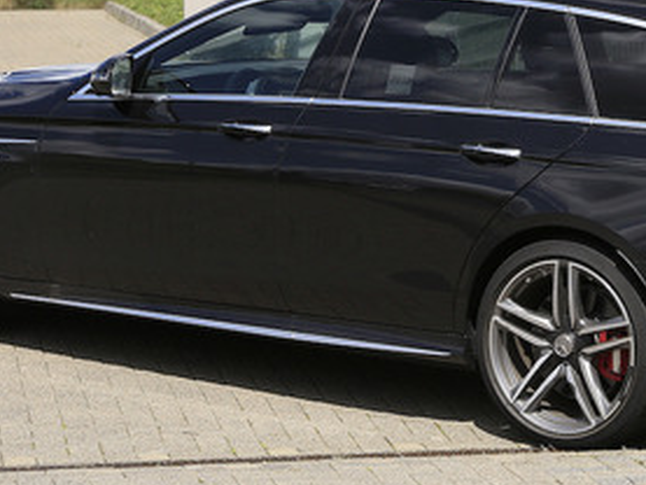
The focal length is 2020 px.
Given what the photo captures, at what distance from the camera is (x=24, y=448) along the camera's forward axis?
23.6 ft

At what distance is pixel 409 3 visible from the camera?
306 inches

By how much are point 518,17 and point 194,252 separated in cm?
165

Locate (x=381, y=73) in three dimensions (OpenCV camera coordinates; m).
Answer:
(0.22, -0.65, 7.70)

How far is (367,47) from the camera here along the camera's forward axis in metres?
7.79

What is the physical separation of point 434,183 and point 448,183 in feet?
0.20

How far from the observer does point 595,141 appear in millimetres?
7027

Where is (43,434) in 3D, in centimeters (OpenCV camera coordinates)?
(-101, 70, 741)

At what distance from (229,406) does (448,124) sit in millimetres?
1454

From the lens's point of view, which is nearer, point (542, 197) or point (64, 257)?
point (542, 197)

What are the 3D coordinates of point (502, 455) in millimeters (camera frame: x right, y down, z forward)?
(631, 750, 7086)

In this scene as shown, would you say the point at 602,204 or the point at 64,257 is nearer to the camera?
the point at 602,204

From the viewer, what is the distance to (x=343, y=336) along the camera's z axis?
25.3 feet

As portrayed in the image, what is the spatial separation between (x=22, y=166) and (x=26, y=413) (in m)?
1.34

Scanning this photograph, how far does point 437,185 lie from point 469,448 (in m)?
0.96

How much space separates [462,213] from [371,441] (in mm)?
896

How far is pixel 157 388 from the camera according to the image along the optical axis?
8253 mm

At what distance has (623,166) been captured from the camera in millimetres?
6927

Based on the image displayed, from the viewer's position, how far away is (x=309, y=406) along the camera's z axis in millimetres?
7945

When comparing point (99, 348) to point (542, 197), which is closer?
point (542, 197)

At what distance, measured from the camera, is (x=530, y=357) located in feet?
23.8
